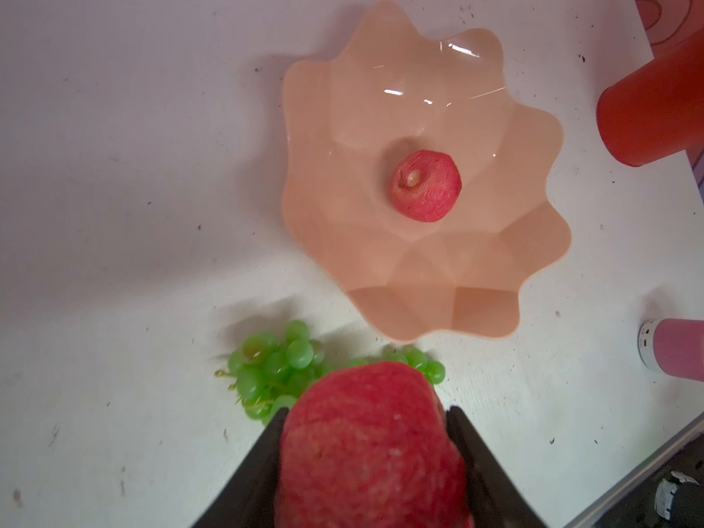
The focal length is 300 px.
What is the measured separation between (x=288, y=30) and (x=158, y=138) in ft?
0.503

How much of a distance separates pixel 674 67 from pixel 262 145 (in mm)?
444

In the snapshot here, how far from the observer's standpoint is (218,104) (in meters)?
0.259

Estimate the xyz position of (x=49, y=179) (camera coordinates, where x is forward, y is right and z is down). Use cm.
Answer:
(22.5, -22.1, -5.8)

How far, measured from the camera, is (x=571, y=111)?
14.20 inches

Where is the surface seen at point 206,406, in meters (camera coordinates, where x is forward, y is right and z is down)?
(0.232, -0.111, 0.102)

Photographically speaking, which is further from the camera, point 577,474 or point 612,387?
point 612,387

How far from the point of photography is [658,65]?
320 mm

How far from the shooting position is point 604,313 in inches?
13.17

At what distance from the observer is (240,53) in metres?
0.268

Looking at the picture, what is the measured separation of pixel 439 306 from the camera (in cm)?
25.0

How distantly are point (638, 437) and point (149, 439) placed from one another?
491mm

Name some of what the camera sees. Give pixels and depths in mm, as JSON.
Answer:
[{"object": "fruit bowl", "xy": [478, 293], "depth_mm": 258}]

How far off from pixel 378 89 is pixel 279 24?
4.50 inches

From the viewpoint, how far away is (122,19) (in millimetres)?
248

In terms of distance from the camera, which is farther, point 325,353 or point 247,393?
point 325,353

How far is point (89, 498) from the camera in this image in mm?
210

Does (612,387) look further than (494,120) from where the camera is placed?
Yes
